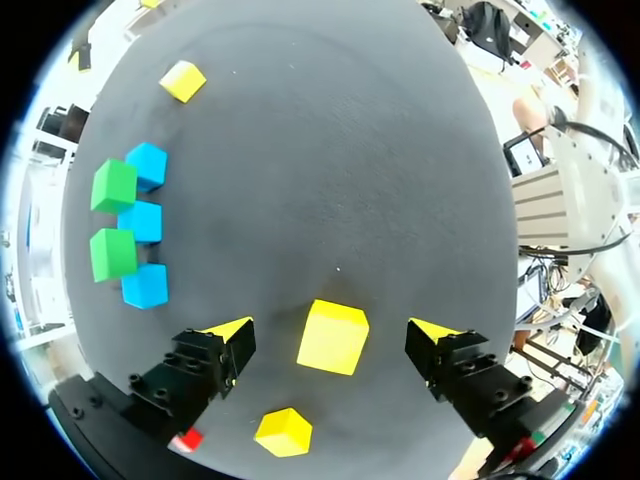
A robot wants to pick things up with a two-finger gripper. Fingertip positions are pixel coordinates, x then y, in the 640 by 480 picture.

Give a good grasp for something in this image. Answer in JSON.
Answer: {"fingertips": [[289, 317], [374, 339]]}

